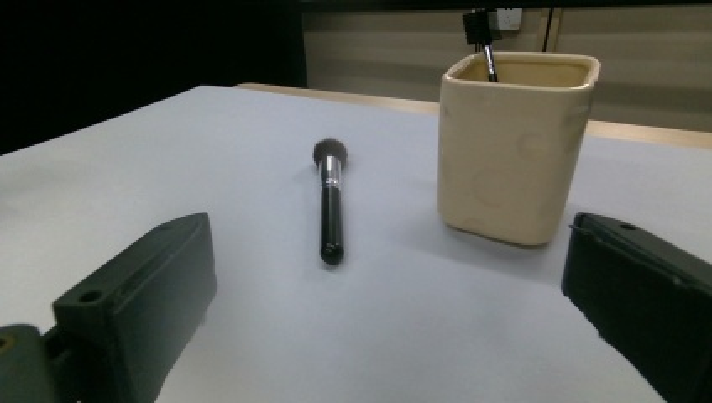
the holder long side ... 12.9 cm
nearer the camera, the brush or the holder ... the holder
the holder grasp width ... 8.0 cm
